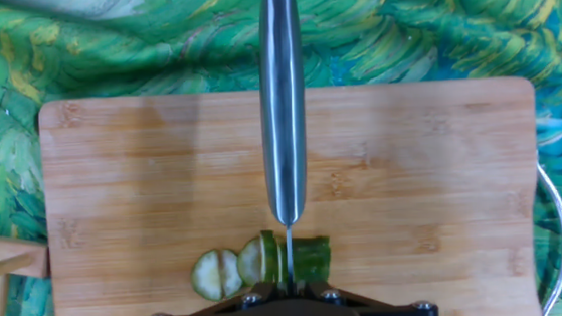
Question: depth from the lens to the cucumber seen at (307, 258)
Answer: 29.6 cm

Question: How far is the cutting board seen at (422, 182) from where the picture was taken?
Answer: 30.8 cm

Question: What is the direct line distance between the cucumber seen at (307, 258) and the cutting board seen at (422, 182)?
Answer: 9.4 cm

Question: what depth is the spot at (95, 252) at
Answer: 31.0 cm

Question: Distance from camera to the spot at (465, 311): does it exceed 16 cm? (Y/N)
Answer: Y

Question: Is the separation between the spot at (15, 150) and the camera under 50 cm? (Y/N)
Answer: Y

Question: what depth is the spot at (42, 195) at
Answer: 32.5 cm

